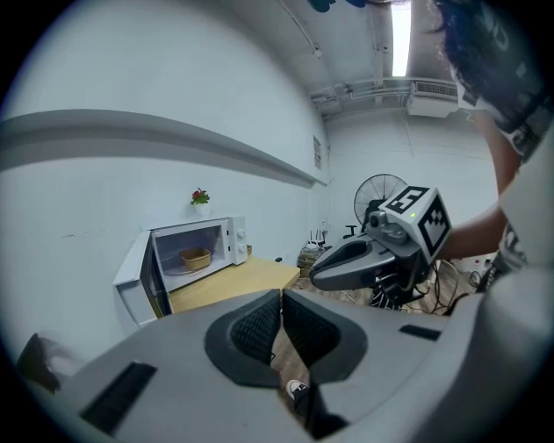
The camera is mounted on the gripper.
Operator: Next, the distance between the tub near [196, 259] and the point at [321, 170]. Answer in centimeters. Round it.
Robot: 249 centimeters
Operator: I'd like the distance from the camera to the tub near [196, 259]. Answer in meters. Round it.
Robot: 0.50 meters
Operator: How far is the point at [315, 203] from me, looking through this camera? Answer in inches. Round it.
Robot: 96 inches
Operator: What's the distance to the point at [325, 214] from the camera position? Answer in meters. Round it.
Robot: 2.77 meters
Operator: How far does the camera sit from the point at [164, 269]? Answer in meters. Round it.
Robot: 0.47 meters
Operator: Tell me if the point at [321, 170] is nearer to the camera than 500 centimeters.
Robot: Yes
